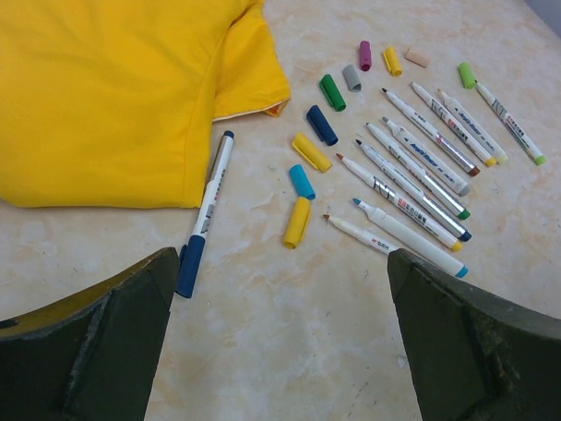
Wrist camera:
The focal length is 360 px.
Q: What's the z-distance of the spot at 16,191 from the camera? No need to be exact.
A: Maybe 21cm.
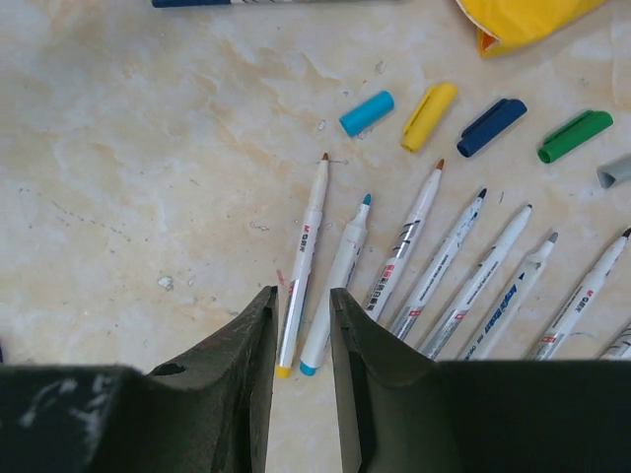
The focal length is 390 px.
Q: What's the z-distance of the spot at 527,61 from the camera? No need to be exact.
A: Maybe 22cm.
